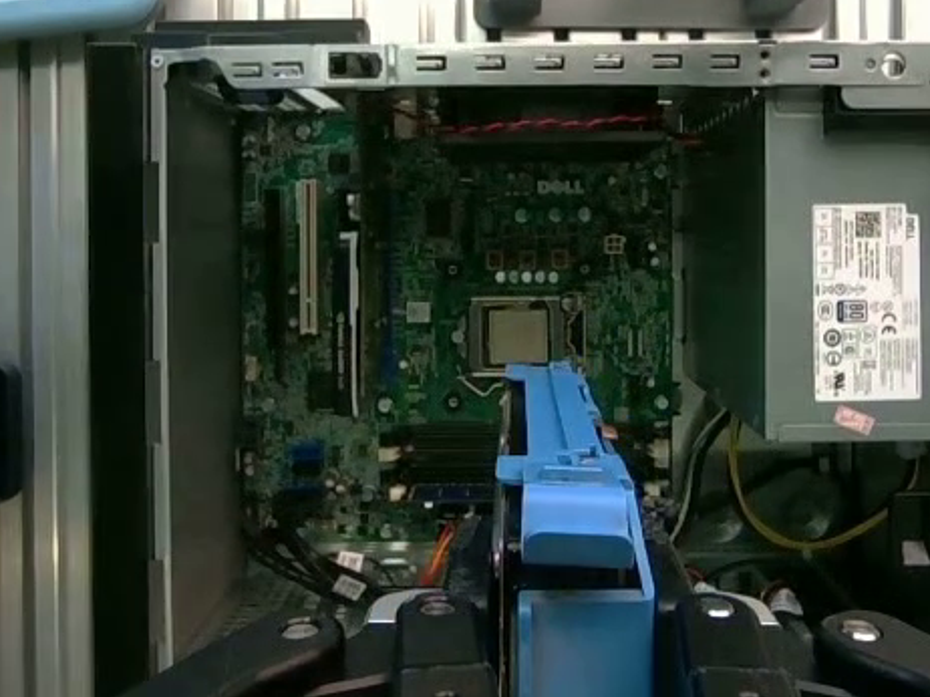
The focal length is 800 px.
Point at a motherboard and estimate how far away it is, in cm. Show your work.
Pixel: (417, 260)
Opposite edges: (243, 325), (672, 328)
Span in pixels = √((672 - 243)² + (328 - 325)²) = 429 px
True span ≈ 24.4 cm
Distance = focal length × true span / span in pixels = 800 × 24.4 / 429 = 45.5 cm
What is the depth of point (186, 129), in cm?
33.6
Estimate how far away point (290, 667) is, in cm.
9.6
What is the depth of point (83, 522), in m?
0.468
